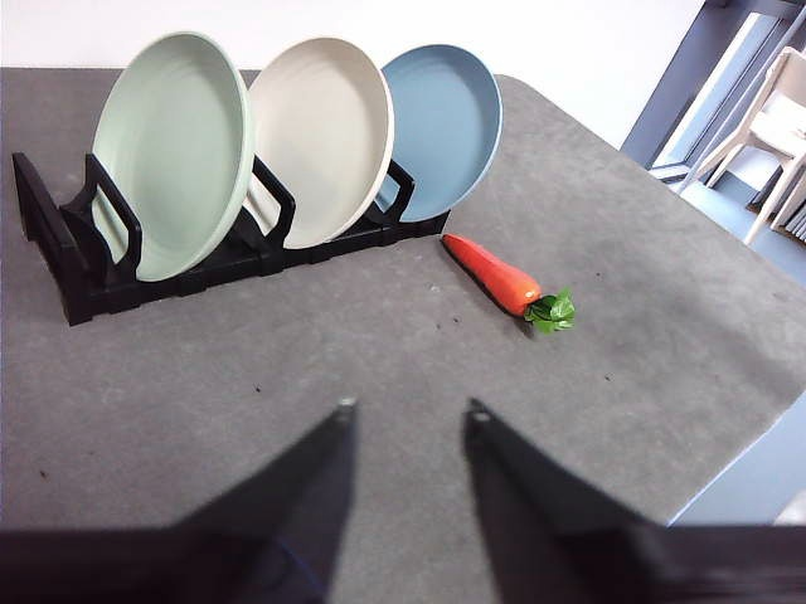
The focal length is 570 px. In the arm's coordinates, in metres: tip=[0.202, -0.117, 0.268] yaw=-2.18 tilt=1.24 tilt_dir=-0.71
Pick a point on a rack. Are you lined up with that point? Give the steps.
Rack: at (76, 271)
Where the gripper would land if lowered straight down: below the picture
Error right in the picture ≈ -0.190 m
Error up in the picture ≈ 0.244 m
Picture right, in the arm's axes = (cos(yaw), sin(yaw)) = (cos(-2.18), sin(-2.18)) = (-0.572, -0.820)
Picture up, in the arm's axes = (-sin(yaw), cos(yaw)) = (0.820, -0.572)
Move = error right × picture right + error up × picture up = -0.190 × (-0.572, -0.820) + 0.244 × (0.820, -0.572) = (0.309, 0.016) m
New position = tip + move = (0.202, -0.117) + (0.309, 0.016) = (0.511, -0.101) m
Length of the move = √(0.309² + 0.016²) = 0.309 m
Lined up (within 0.02 m)? 0.309 ≥ 0.02, so no
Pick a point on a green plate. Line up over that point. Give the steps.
Green plate: at (176, 152)
Where the gripper would land if lowered straight down: below the picture
Error right in the picture ≈ -0.158 m
Error up in the picture ≈ 0.369 m
Picture right, in the arm's axes = (cos(yaw), sin(yaw)) = (cos(-2.18), sin(-2.18)) = (-0.572, -0.820)
Picture up, in the arm's axes = (-sin(yaw), cos(yaw)) = (0.820, -0.572)
Move = error right × picture right + error up × picture up = -0.158 × (-0.572, -0.820) + 0.369 × (0.820, -0.572) = (0.393, -0.082) m
New position = tip + move = (0.202, -0.117) + (0.393, -0.082) = (0.595, -0.199) m
Length of the move = √(0.393² + (-0.082)²) = 0.401 m
Lined up to begin with (within 0.02 m)? 0.401 ≥ 0.02, so no
